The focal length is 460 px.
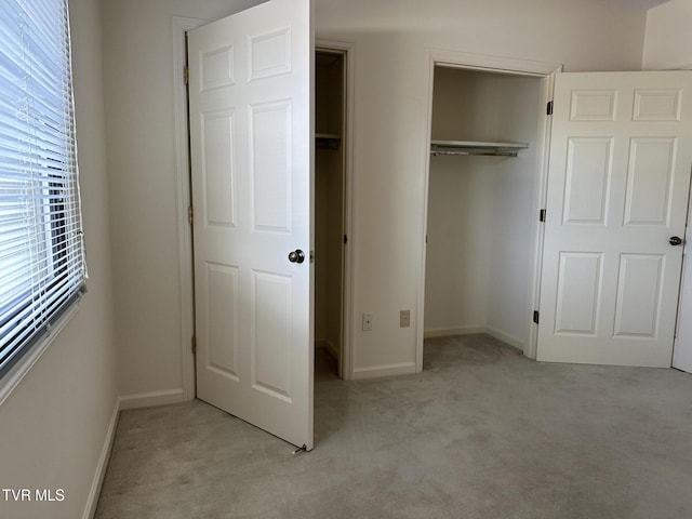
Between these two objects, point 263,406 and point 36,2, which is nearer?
point 36,2

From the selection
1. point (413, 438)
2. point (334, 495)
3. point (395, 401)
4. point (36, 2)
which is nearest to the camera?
point (36, 2)

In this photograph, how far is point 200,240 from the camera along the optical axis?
8.67 ft

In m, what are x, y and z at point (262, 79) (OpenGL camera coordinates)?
(-0.41, 0.87, -2.24)

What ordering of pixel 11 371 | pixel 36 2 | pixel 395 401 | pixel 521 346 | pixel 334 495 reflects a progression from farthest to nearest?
pixel 521 346
pixel 395 401
pixel 334 495
pixel 36 2
pixel 11 371

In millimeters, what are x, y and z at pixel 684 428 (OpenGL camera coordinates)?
(1819, -908, -2482)

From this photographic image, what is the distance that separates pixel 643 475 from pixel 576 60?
2776mm

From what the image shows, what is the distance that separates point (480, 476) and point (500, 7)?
293 cm

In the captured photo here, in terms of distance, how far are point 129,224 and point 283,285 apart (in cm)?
98

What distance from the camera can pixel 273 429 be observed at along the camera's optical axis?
7.82ft

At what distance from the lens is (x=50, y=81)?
150 centimetres

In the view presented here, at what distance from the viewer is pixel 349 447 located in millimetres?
2275

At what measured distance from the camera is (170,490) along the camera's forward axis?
193 centimetres

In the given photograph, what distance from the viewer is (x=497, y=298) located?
4.06 m

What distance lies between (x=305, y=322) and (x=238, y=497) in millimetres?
775

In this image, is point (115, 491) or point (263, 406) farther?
point (263, 406)

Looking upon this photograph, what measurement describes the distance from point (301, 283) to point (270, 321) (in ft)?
1.01

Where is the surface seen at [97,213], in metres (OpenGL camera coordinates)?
(-1.18, 0.22, -2.21)

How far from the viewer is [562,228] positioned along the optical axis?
339 centimetres

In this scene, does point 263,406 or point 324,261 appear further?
point 324,261

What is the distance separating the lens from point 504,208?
394 centimetres

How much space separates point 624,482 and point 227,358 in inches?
78.8

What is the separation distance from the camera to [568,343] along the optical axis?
3.47 meters
